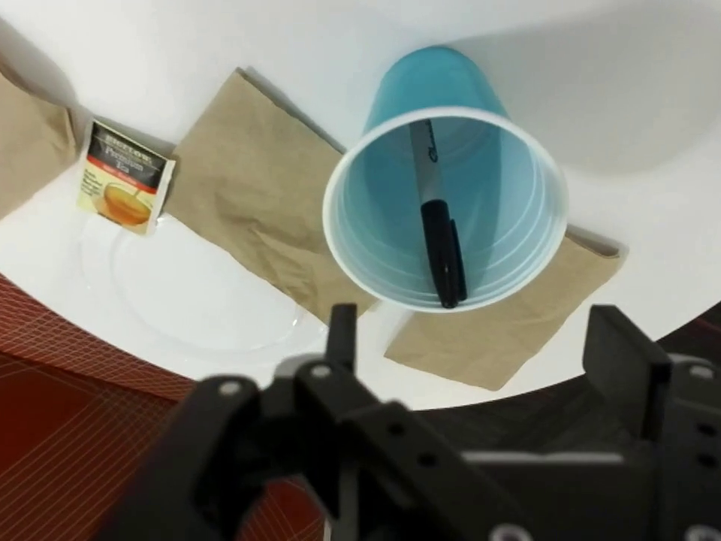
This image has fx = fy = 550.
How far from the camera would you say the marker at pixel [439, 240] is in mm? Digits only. 248
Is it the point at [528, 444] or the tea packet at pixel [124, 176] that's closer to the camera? tea packet at pixel [124, 176]
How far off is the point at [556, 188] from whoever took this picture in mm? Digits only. 203
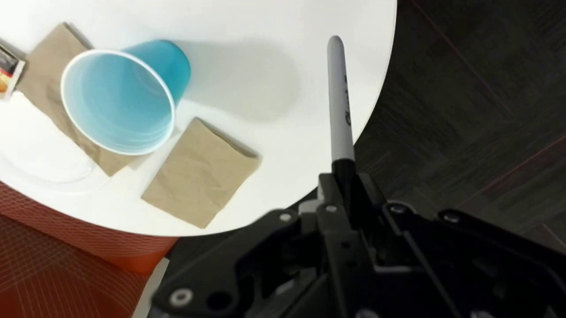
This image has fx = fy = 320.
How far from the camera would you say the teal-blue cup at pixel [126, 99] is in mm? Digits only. 342
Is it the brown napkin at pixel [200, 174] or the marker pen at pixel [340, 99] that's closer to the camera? marker pen
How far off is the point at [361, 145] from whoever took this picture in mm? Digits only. 1256
